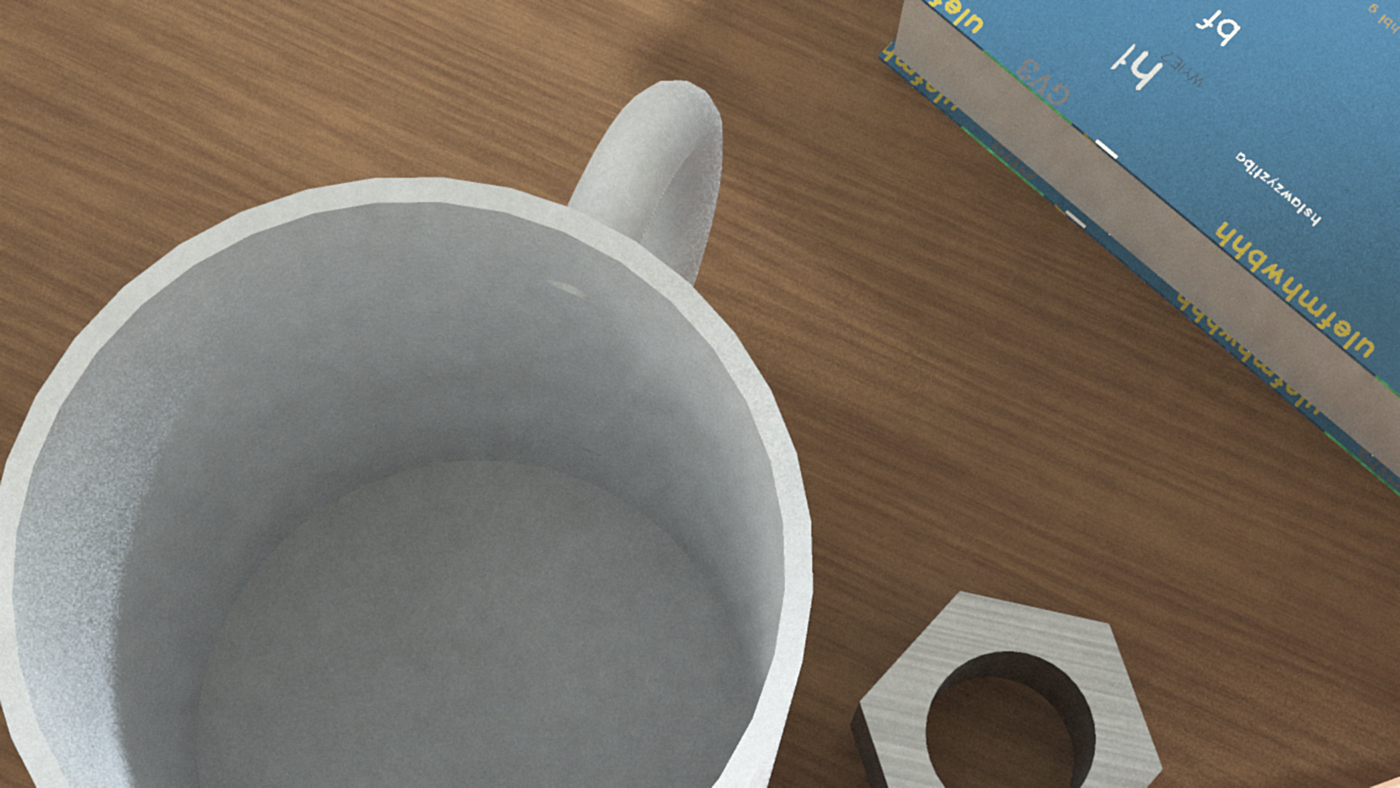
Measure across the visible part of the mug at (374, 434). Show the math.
Physical span ≈ 8.4 cm
Edges: (19, 434), (788, 434)
Apparent span = 788 - 19 = 769 px
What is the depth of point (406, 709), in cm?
36.8
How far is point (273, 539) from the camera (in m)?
0.371
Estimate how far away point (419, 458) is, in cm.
37.5
